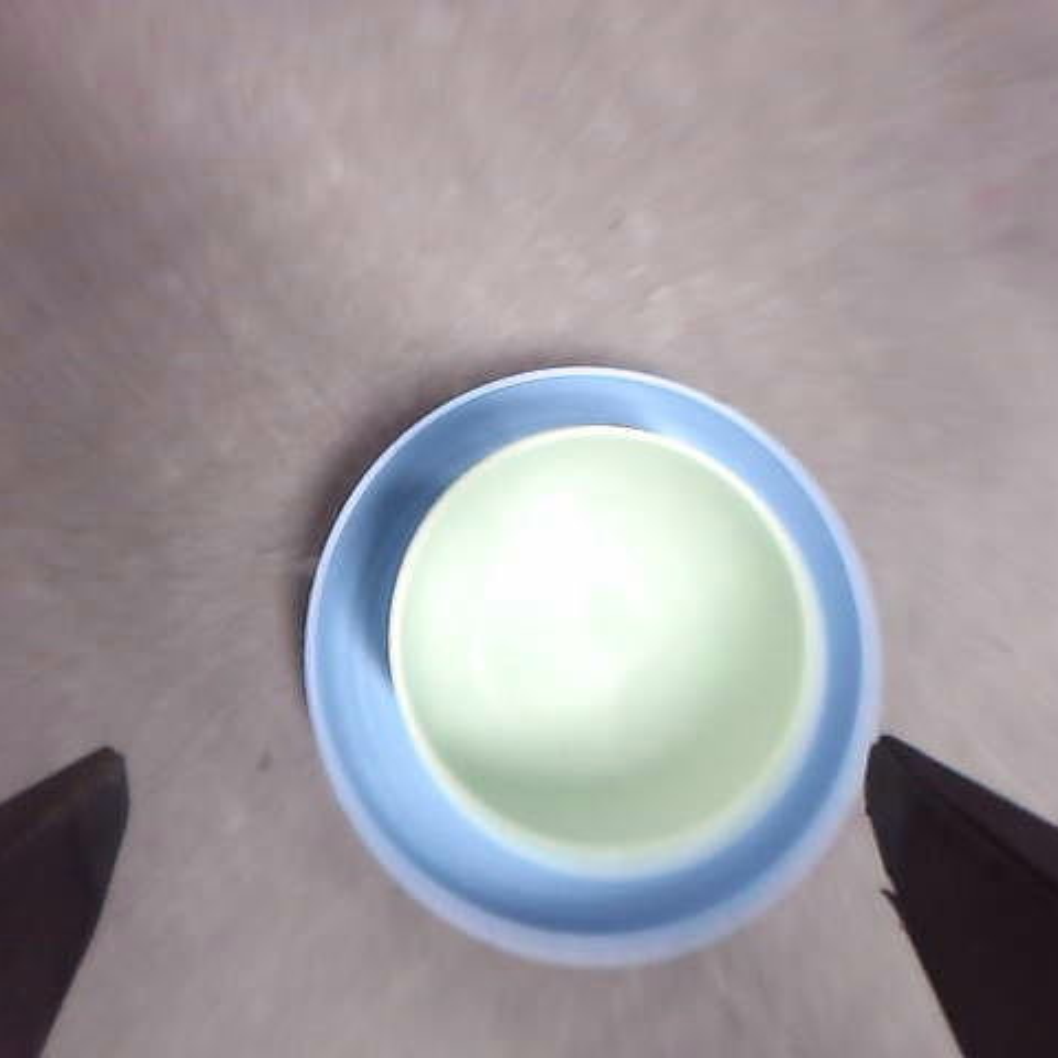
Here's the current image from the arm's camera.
The real-world width of the plate seen at (358, 664) is close to 201 mm.
The distance from the bowl seen at (600, 640) to the plate seen at (358, 664) is 87 mm.
